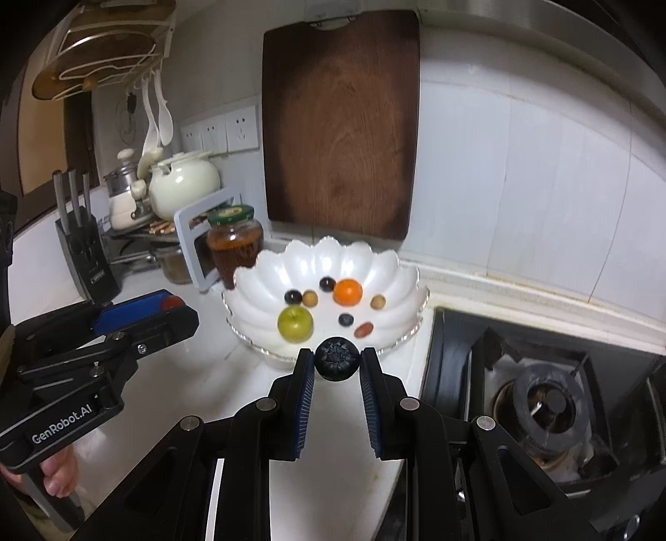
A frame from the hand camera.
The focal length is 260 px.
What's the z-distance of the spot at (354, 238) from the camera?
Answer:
18.3 in
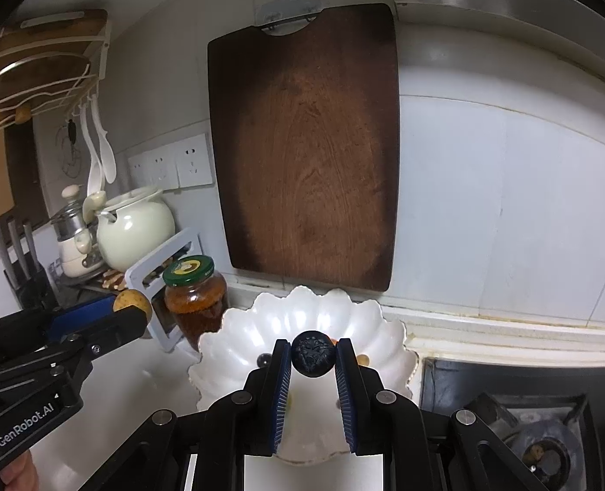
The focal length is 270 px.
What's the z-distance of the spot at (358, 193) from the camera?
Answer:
12.6 in
